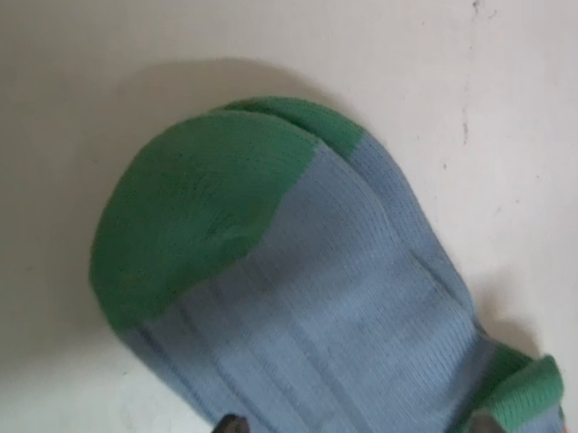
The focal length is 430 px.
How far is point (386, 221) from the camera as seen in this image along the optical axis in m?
0.142

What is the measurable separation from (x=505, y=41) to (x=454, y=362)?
128 mm

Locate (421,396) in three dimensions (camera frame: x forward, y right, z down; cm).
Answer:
(15.4, 5.0, 6.2)

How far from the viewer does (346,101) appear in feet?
0.495

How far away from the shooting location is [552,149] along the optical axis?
0.177 metres

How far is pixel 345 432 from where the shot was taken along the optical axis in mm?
148

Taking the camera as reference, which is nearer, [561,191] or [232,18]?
[232,18]

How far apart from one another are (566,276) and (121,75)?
0.194 meters

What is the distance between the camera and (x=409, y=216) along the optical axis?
0.491 ft

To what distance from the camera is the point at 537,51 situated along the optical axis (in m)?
0.174

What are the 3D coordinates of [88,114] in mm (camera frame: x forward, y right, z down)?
(132, -56, -28)

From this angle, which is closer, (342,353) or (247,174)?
(247,174)

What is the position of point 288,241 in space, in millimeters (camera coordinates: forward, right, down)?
(133, 1, 7)

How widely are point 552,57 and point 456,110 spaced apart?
2.46 inches

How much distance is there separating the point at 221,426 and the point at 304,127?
78 millimetres

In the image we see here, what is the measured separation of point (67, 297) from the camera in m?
0.133

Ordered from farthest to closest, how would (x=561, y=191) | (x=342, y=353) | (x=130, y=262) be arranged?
(x=561, y=191) > (x=342, y=353) > (x=130, y=262)

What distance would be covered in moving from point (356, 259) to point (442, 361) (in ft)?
0.171

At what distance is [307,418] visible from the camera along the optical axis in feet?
0.475

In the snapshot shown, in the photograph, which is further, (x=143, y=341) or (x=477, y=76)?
(x=477, y=76)

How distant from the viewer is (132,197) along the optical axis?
11.9cm

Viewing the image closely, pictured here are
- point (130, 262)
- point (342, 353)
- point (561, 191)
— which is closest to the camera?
point (130, 262)
